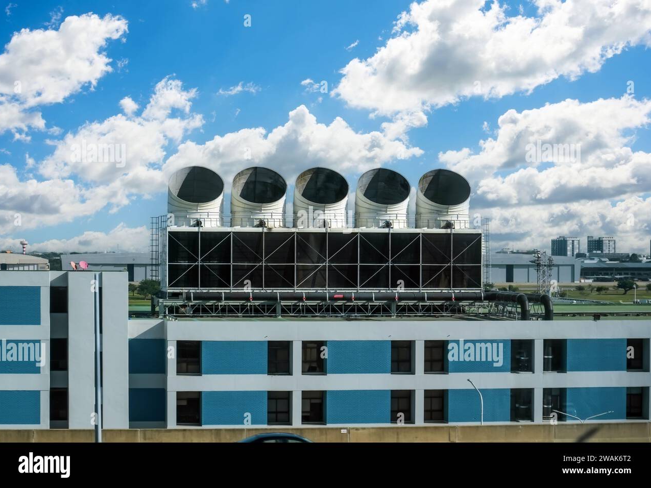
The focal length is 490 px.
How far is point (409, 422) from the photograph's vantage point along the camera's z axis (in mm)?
25929

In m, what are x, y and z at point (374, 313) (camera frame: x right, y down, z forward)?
(3.13, 4.47, 31.74)

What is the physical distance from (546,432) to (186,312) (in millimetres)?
20677

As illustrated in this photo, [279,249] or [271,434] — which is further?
[279,249]

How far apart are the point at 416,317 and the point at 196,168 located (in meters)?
17.4

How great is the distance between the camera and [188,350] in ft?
82.9

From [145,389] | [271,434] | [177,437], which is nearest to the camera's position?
[271,434]

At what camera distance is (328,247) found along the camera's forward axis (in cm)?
3105

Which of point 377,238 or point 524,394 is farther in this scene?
point 377,238

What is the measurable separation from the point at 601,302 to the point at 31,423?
46523 millimetres

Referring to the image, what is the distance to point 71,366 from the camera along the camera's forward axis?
983 inches

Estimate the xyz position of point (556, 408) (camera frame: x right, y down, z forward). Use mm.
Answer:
(12662, 9014, 26895)

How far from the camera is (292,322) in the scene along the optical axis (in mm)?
25388

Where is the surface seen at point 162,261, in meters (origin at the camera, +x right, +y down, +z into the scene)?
(-10.38, 1.12, 31.26)

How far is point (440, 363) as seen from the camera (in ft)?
86.9

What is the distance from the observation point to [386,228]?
31616mm

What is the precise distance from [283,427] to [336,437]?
2.61 metres

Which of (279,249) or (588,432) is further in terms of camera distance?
(279,249)

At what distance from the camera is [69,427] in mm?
24808

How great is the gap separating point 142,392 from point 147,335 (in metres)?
3.08

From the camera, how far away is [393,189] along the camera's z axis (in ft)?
111

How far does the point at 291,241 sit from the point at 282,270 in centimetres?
191

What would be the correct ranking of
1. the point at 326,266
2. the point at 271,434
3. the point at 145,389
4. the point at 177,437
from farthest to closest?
the point at 326,266, the point at 145,389, the point at 177,437, the point at 271,434
